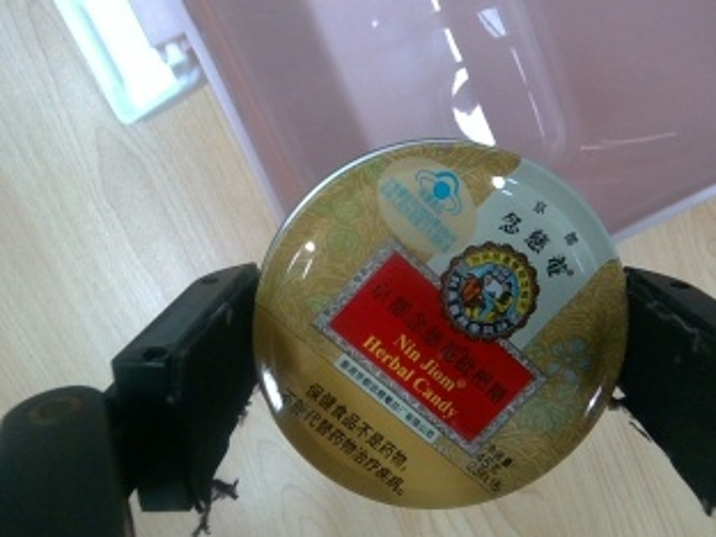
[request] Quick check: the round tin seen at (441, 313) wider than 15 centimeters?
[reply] no
